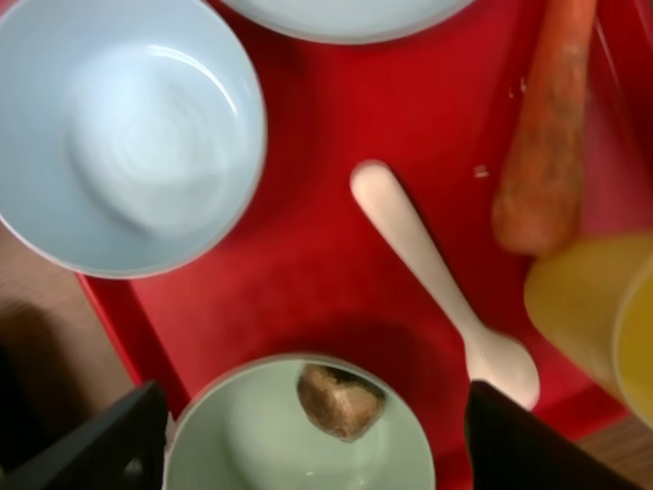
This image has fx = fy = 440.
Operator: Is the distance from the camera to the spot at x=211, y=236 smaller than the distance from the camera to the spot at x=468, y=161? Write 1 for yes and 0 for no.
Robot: 1
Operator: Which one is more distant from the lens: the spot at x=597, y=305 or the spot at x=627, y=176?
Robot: The spot at x=627, y=176.
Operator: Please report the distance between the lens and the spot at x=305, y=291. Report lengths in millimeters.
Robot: About 228 mm.
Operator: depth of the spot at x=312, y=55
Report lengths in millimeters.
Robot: About 215 mm.
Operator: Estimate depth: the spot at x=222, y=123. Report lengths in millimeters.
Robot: About 214 mm.
